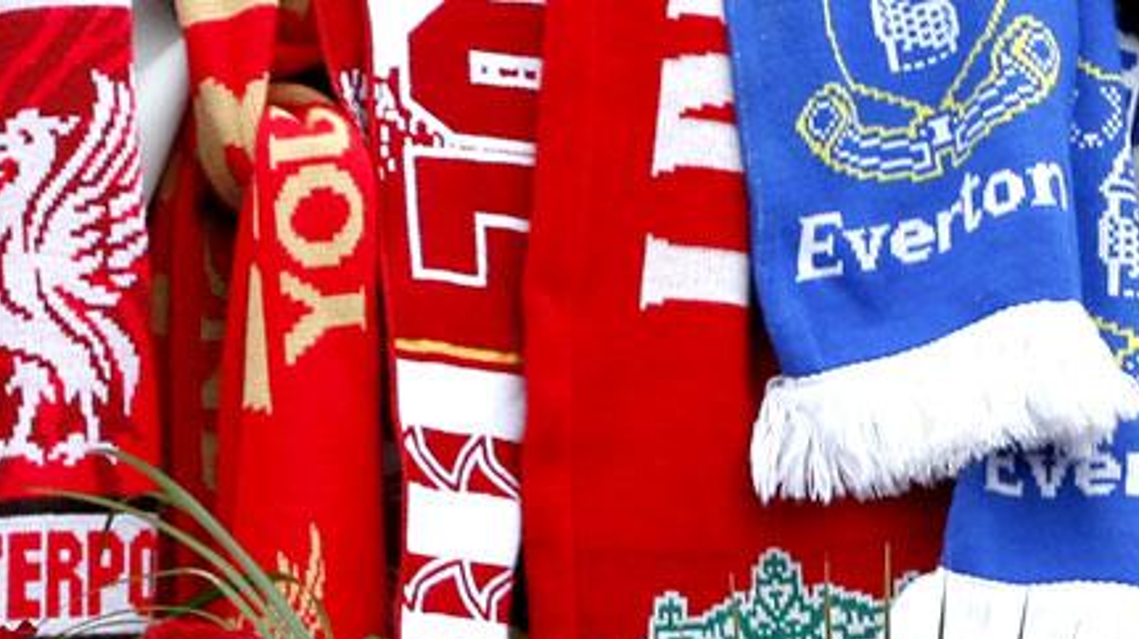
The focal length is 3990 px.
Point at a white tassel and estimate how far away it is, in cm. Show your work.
Position in the image: (944, 407)
Endpoints: (754, 455), (1119, 365)
Size in the image = sqrt((1119 - 754)^2 + (455 - 365)^2) = 376 px
Actual size: about 15.5 cm
Distance from the camera = focal length * actual size / size in the image = 3990 * 15.5 / 376 = 164.5 cm
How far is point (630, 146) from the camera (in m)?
1.66
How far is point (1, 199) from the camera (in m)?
1.60
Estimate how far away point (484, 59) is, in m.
1.67
